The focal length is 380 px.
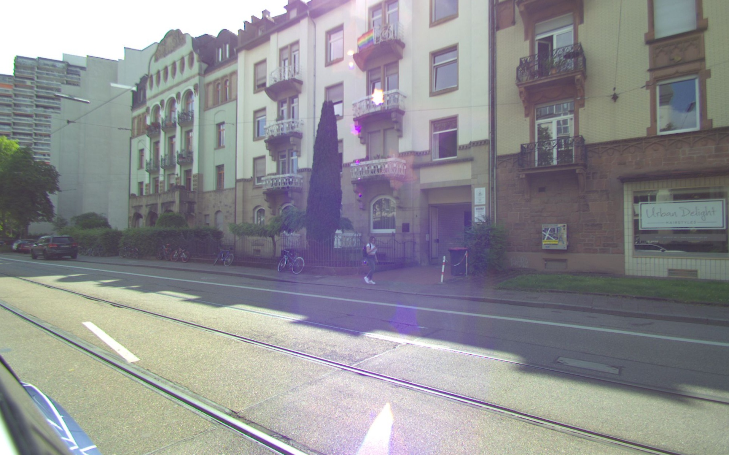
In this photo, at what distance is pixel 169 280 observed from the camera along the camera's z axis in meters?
14.0

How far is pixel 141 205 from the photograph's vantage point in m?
35.0

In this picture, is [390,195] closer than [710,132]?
No

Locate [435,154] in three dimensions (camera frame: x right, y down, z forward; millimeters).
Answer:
(3687, -3737, 19970)

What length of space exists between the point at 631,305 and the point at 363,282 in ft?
25.1

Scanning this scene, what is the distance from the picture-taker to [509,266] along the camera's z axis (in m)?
16.9

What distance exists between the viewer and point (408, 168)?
19.8 m

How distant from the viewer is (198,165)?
32.0 m

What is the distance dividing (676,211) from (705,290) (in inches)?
194

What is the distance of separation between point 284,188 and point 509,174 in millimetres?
15577

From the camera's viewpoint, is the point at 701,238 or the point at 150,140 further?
the point at 150,140

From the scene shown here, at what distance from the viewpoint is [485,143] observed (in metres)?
17.5

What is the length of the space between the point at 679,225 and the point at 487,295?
8.45 metres

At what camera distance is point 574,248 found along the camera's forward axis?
50.7ft

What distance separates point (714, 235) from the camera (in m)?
12.9

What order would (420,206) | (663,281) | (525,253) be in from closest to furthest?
(663,281) → (525,253) → (420,206)

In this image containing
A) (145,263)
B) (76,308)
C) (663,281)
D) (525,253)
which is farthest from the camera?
(145,263)

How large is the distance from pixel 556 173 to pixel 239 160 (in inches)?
873

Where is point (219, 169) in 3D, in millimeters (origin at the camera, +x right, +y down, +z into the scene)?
(-12189, -4750, 31642)

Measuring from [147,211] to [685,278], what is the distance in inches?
1457

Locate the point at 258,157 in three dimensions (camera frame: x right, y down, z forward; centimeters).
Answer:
(-793, -509, 2807)

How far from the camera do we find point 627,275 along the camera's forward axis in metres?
13.9

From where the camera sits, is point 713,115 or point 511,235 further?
point 511,235
